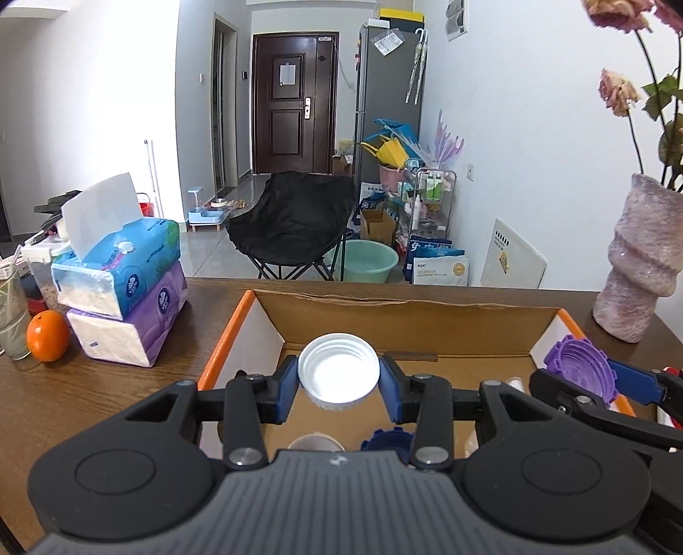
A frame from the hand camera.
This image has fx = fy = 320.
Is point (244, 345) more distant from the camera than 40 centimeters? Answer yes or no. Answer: No.
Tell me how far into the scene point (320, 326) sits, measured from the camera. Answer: I'd say 30.9 centimeters.
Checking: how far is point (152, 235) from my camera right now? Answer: Approximately 29.4 centimeters.
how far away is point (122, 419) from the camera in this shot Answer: It's 6.2 centimeters away.
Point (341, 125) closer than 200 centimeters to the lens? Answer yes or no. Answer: No.
